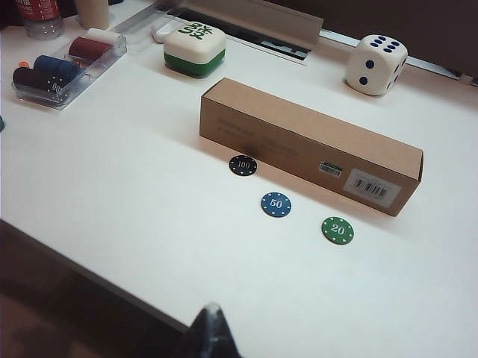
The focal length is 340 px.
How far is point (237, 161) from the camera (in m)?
0.472
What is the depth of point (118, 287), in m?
0.337
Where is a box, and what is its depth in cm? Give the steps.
Position in the image: (359, 163)
Edge pixels: (201, 107), (417, 186)
Span in pixels = √((417 - 201)² + (186 - 107)²) = 230 px
Real span ≈ 29.0 cm
Depth = focal length · real span / span in pixels = 340 · 29.0 / 230 = 42.9 cm
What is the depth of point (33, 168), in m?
0.423
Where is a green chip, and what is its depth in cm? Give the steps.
Position in the image: (337, 230)
Edge pixels: (326, 219), (349, 242)
Span in pixels = √((349 - 326)² + (242 - 219)²) = 33 px
Real span ≈ 3.8 cm
Depth = focal length · real span / span in pixels = 340 · 3.8 / 33 = 39.2 cm
